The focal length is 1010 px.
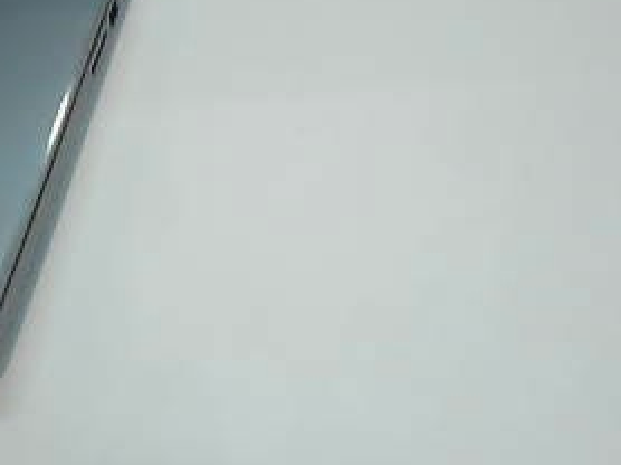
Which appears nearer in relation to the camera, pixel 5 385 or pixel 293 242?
pixel 5 385

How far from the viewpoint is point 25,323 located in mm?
274

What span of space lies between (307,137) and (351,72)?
1.45 inches

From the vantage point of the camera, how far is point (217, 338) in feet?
0.868

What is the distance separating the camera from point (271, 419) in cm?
24.6

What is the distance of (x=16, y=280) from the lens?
0.269 m

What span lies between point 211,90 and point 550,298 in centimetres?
13.8

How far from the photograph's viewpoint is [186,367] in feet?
0.849

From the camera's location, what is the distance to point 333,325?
10.46 inches

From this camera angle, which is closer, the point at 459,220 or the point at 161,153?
the point at 459,220

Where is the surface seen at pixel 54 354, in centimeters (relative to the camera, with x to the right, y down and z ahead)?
(-6.7, 3.2, 26.5)

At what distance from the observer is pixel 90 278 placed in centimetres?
28.4

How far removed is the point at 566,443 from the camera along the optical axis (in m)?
0.236

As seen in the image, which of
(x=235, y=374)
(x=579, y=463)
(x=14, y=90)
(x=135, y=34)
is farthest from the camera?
(x=135, y=34)

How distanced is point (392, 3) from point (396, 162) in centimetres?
9.1

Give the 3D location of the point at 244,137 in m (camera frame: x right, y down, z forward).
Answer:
(-0.021, -0.030, 0.324)

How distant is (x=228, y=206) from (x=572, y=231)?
0.097 m

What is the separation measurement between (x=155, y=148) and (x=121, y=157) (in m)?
0.011

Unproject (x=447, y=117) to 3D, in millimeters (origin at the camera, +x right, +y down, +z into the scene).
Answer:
(43, -37, 323)

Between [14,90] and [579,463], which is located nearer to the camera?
[579,463]

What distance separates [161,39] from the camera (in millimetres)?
369

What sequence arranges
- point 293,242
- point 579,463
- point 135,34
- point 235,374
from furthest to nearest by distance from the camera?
point 135,34 > point 293,242 > point 235,374 > point 579,463

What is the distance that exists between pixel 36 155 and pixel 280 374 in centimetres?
10.1
